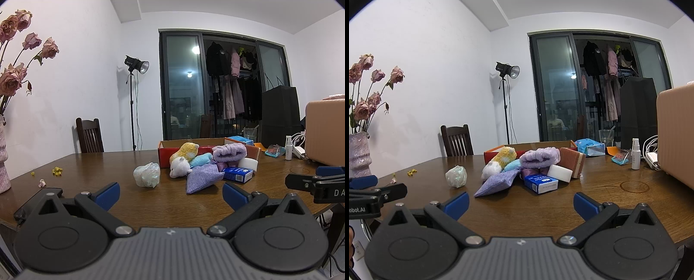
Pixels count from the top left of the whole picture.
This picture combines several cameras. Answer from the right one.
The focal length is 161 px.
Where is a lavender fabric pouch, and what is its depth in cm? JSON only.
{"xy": [497, 183], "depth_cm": 34.1}
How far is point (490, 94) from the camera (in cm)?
207.1
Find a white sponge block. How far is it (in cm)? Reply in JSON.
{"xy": [559, 172], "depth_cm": 37.1}
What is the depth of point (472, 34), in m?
1.489
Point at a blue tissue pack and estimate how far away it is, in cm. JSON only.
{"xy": [541, 183], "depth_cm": 34.1}
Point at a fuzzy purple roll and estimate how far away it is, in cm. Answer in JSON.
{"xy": [539, 158], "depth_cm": 39.5}
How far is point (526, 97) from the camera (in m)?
2.078
